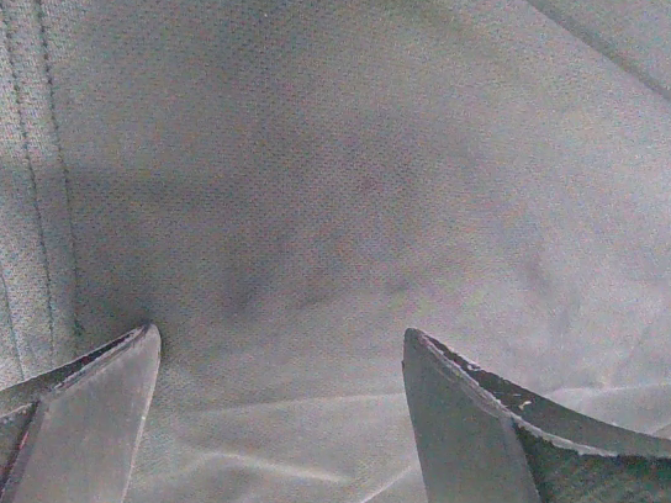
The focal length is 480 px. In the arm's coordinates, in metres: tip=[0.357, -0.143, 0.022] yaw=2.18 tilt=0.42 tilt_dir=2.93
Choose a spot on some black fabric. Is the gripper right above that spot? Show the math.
Black fabric: pixel (311, 167)
Where the gripper would land: (268, 316)
Error right in the picture ≈ 0.014 m
Error up in the picture ≈ 0.049 m
Picture right, in the arm's axes = (cos(yaw), sin(yaw)) = (cos(2.18), sin(2.18)) = (-0.572, 0.820)
Picture up, in the arm's axes = (-sin(yaw), cos(yaw)) = (-0.820, -0.572)
Move = error right × picture right + error up × picture up = 0.014 × (-0.572, 0.820) + 0.049 × (-0.820, -0.572) = (-0.048, -0.017) m
Goal = tip + move = (0.357, -0.143) + (-0.048, -0.017) = (0.309, -0.160) m
Distance to move = √((-0.048)² + (-0.017)²) = 0.051 m
Lined up (within 0.02 m)? 0.051 ≥ 0.02, so no
